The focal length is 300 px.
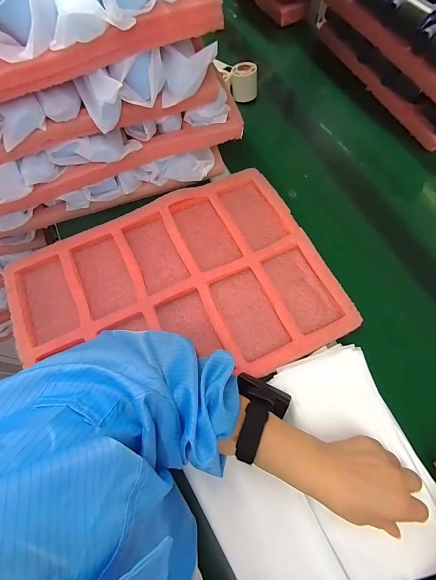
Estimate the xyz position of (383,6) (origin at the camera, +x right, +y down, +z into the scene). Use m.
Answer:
(0.313, -0.542, 0.557)

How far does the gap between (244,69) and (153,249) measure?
0.447 meters

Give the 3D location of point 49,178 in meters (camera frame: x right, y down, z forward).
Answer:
(-0.253, -0.168, 0.428)

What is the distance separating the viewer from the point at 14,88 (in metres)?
0.320

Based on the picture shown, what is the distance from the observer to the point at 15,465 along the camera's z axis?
169 mm

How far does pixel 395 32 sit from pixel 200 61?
0.446 m

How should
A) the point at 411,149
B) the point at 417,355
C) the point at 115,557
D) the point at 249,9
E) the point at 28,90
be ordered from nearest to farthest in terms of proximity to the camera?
the point at 115,557
the point at 28,90
the point at 417,355
the point at 411,149
the point at 249,9

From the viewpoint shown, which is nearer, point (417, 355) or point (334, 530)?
point (334, 530)

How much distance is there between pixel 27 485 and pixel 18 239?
1.832 ft

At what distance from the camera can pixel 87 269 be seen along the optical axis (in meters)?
0.484

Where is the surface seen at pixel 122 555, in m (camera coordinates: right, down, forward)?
(-0.059, 0.163, 0.184)

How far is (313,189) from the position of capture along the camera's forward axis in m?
0.563

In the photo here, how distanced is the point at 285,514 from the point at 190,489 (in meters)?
0.116

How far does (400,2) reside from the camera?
534mm

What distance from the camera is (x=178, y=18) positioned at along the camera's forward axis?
326 mm

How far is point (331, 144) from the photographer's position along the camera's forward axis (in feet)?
2.065

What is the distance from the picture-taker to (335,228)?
0.538 meters

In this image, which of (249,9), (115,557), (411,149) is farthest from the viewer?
(249,9)

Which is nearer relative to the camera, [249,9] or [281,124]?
[281,124]

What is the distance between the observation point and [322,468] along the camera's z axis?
31.0 cm

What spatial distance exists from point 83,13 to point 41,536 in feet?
1.385

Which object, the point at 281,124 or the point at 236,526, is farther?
the point at 281,124

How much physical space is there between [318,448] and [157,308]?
0.895 ft
